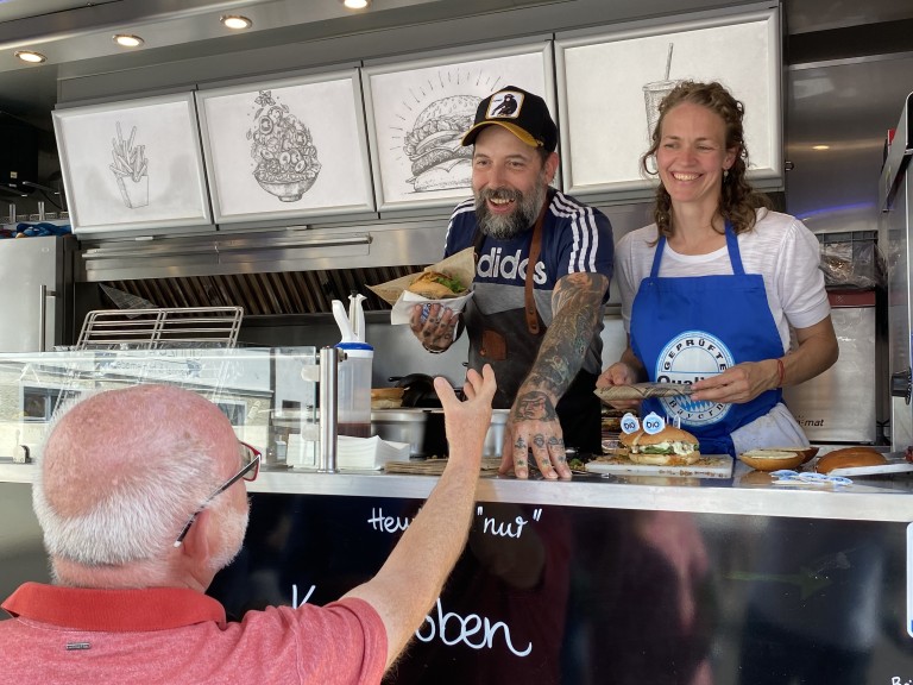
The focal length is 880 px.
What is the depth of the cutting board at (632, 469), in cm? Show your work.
Endpoints: (585, 466), (733, 466)
True size ≈ 31.6 cm
Size in pixels = 733 - 585 = 148 px
Depth = focal length × true size / size in pixels = 880 × 31.6 / 148 = 187.9 cm
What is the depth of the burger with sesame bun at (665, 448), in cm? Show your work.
Endpoints: (622, 442), (698, 442)
True size ≈ 16.9 cm
Size in pixels = 698 - 622 = 76 px
Depth = focal length × true size / size in pixels = 880 × 16.9 / 76 = 195.7 cm
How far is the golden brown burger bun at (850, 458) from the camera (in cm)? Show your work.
Endpoints: (814, 467), (884, 456)
True size ≈ 14.4 cm
Size in pixels = √((884 - 814)² + (467 - 456)²) = 71 px
Depth = focal length × true size / size in pixels = 880 × 14.4 / 71 = 178.5 cm
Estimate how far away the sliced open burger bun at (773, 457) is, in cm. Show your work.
Endpoints: (738, 456), (818, 450)
True size ≈ 17.1 cm
Size in pixels = √((818 - 738)² + (456 - 450)²) = 80 px
Depth = focal length × true size / size in pixels = 880 × 17.1 / 80 = 188.1 cm
